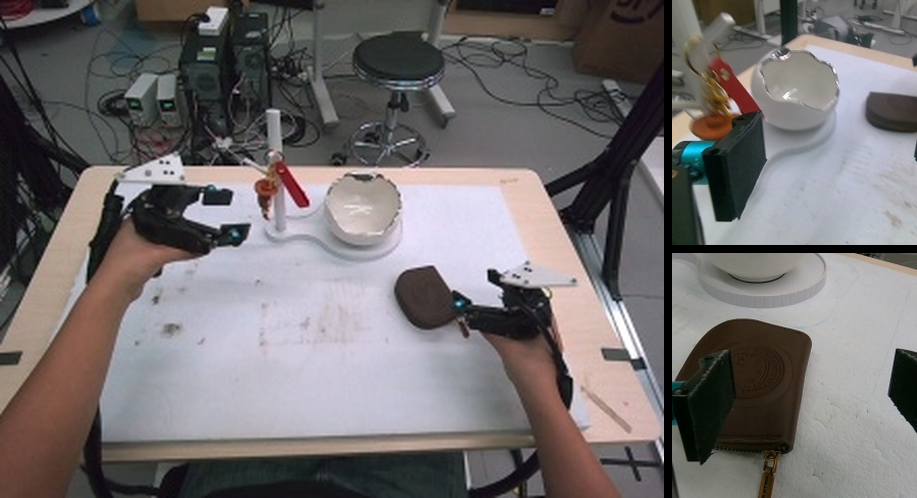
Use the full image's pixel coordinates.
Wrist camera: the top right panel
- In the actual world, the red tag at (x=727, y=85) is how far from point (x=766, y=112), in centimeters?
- 11.6 centimeters.
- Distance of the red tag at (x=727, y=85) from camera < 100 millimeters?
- Nope.
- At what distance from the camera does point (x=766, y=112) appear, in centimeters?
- 31.3 centimeters.
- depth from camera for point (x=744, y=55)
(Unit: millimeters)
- 1960 millimeters.
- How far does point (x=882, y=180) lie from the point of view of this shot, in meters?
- 0.296 meters.
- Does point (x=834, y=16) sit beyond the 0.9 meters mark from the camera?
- Yep.
